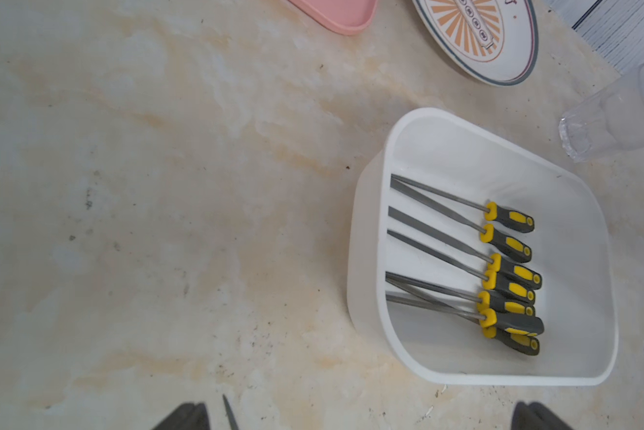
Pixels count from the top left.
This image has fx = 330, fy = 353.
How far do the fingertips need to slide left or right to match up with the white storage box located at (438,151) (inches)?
right by 2.9
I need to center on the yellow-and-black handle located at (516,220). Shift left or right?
right
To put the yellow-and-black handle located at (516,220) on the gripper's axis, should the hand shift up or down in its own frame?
down
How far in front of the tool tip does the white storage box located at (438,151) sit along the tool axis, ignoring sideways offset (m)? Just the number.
0.191
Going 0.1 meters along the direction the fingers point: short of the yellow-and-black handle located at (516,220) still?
yes
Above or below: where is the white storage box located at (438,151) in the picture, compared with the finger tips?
above
